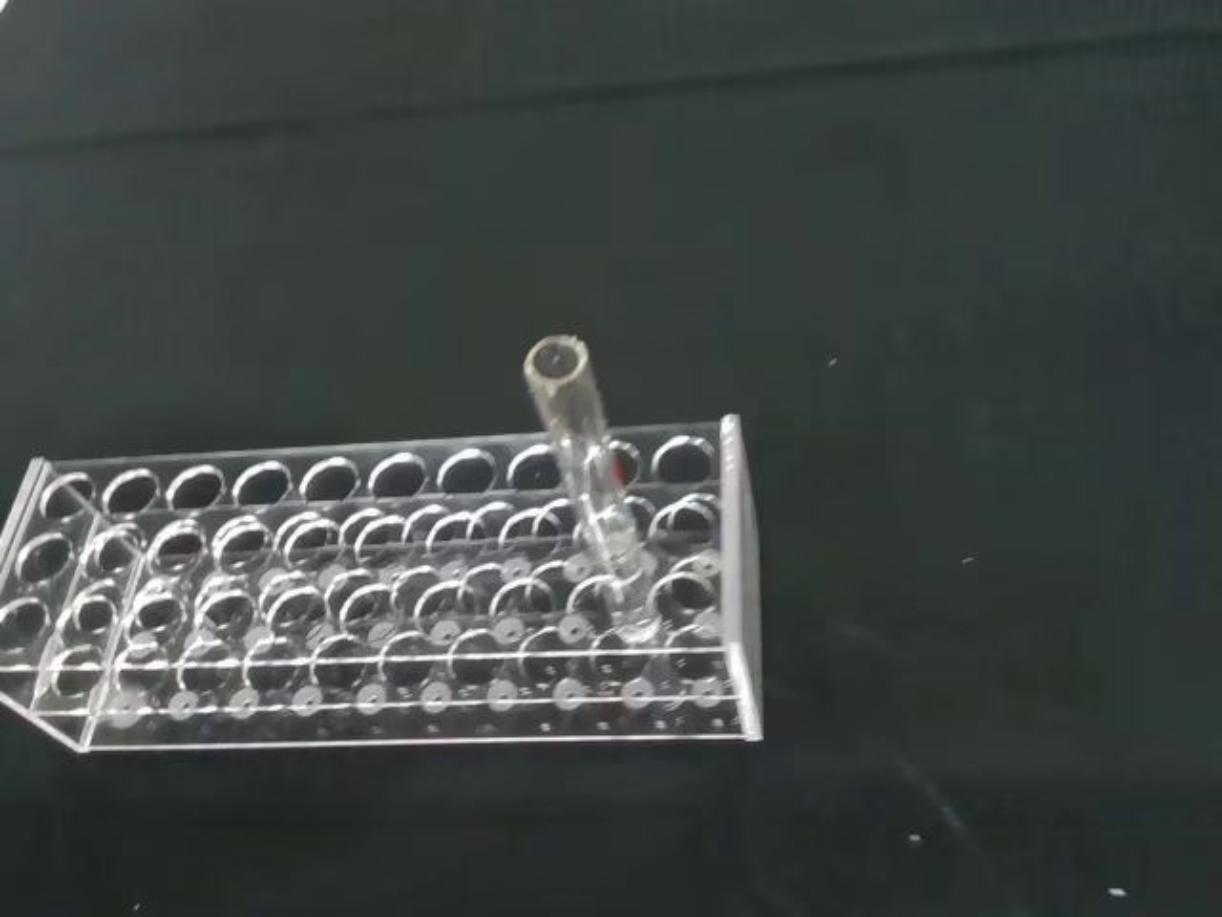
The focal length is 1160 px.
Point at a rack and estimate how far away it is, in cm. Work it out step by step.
Location: (394, 597)
Edges: (377, 443), (382, 743)
Size in the image = sqrt((382 - 377)**2 + (743 - 443)**2) = 300 px
True size ~ 10.5 cm
Depth = focal length * true size / size in the image = 1160 * 10.5 / 300 = 40.6 cm
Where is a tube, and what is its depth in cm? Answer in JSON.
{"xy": [583, 480], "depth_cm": 33.0}
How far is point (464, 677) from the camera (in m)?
0.390
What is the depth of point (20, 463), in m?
0.505
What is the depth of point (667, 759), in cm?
38.2
